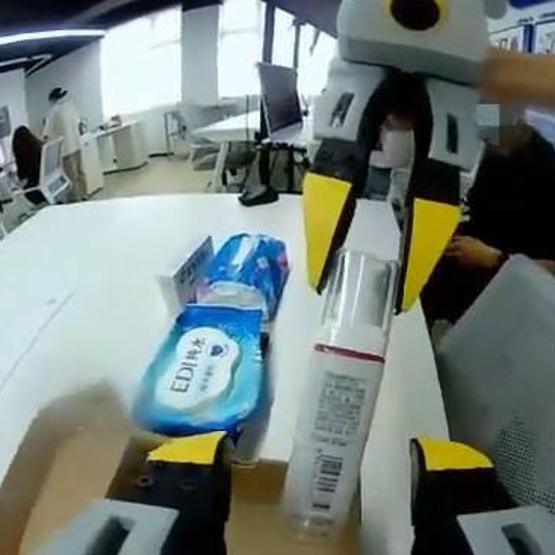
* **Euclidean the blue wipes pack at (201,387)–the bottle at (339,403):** 21 centimeters
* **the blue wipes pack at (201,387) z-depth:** 27 centimeters
